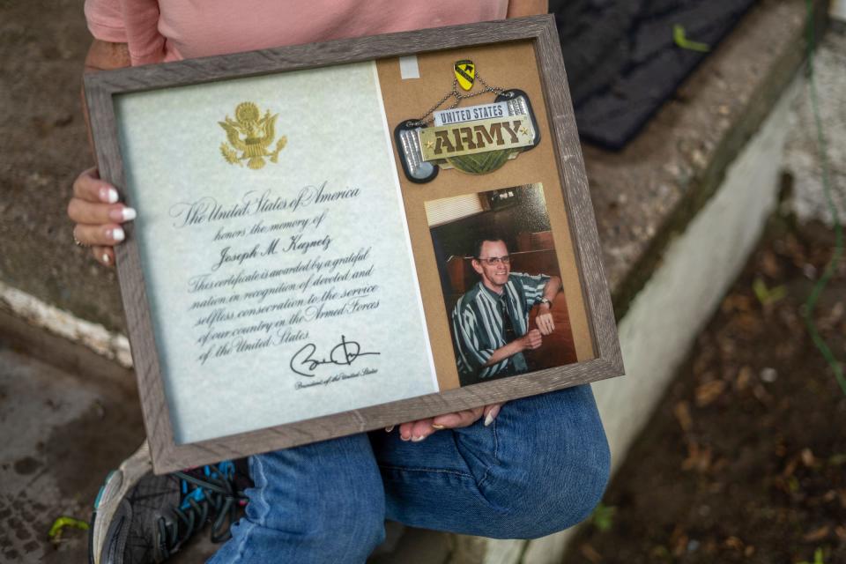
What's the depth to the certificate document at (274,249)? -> 32.7 in
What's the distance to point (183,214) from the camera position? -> 32.3 in
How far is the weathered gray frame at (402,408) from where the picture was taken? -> 33.2 in
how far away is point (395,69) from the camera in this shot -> 33.6 in
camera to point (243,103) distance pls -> 32.6 in
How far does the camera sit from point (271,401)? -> 32.8 in
